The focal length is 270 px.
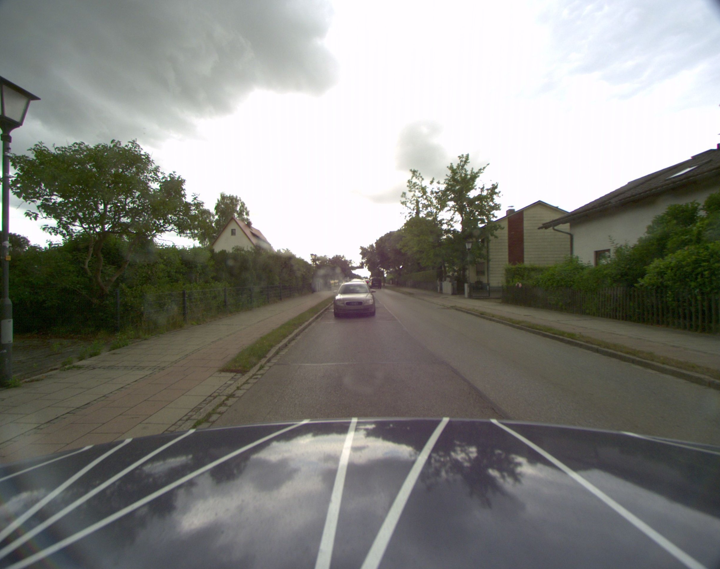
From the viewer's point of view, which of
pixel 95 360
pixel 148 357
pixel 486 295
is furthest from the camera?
pixel 486 295

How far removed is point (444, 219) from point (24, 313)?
25043 millimetres

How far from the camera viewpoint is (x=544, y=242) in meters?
26.3

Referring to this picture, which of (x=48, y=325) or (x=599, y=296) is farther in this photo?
(x=599, y=296)

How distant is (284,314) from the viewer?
1220 centimetres

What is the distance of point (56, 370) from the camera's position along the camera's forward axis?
15.2 ft

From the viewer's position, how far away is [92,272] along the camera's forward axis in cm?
768

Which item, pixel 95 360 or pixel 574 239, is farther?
pixel 574 239

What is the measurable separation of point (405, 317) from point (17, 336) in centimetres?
1151

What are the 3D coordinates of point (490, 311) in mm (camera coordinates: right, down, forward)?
(6113, 1252, 12792)

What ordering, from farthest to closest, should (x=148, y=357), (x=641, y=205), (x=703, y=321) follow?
(x=641, y=205), (x=703, y=321), (x=148, y=357)

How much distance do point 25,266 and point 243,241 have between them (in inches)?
1181

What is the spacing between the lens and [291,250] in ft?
78.0

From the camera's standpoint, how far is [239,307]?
11583 millimetres

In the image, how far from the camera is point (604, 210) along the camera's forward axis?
41.5ft

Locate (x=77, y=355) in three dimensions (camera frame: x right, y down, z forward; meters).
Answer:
(-5.73, 1.45, 5.38)

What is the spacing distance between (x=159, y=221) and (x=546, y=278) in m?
13.7

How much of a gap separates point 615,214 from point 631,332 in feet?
30.0

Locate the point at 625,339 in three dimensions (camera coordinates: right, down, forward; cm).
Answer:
(645, 133, 670)

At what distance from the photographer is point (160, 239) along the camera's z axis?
5.96 metres

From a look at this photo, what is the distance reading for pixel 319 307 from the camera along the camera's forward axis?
14582 millimetres

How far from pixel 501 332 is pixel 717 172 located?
8.75 meters
